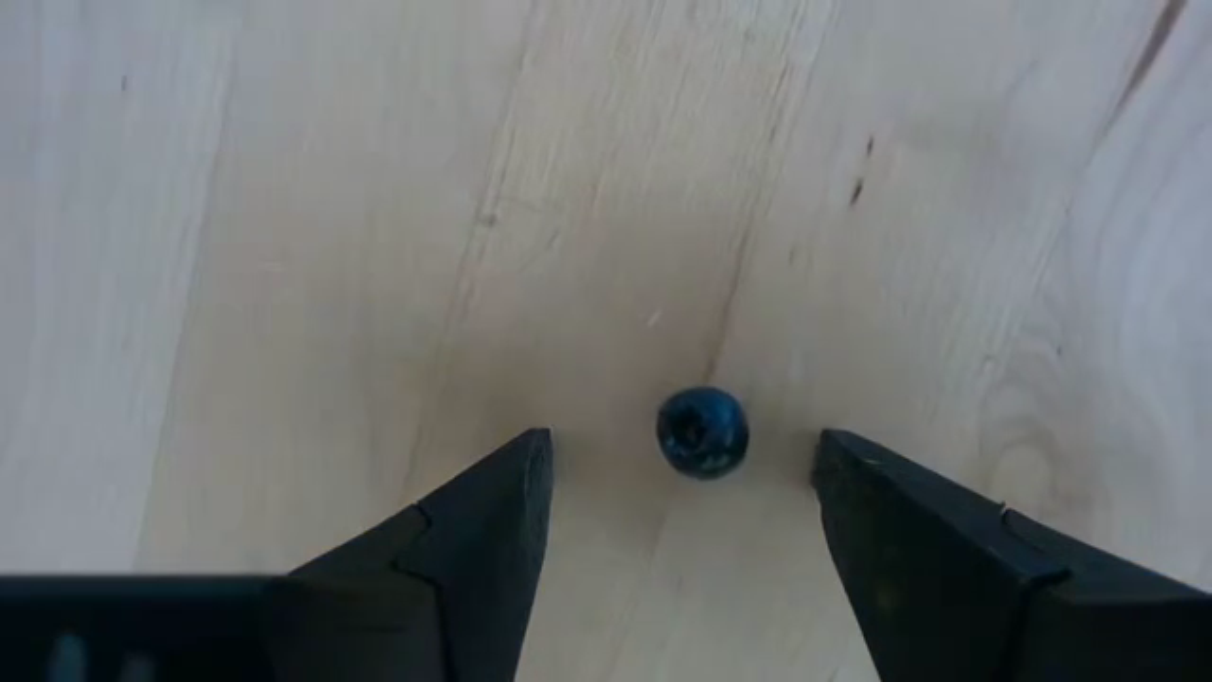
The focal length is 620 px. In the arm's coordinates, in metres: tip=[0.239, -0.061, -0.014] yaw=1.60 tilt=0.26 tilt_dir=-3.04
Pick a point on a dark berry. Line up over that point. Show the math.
Dark berry: pixel (703, 434)
Spot straight below the gripper: (668, 454)
Gap right in the picture ≈ 0.005 m
Gap up in the picture ≈ 0.005 m
Picture right, in the arm's axes = (cos(yaw), sin(yaw)) = (cos(1.60), sin(1.60)) = (-0.029, 1.000)
Picture up, in the arm's axes = (-sin(yaw), cos(yaw)) = (-1.000, -0.029)
Move = gap right · picture right + gap up · picture up = 0.005 · (-0.029, 1.000) + 0.005 · (-1.000, -0.029) = (-0.005, 0.005) m
New position = tip + move = (0.239, -0.061) + (-0.005, 0.005) = (0.234, -0.056) m
Distance to move = √((-0.005)² + 0.005²) = 0.007 m
Lined up already (within 0.02 m)? 0.007 < 0.02, so yes
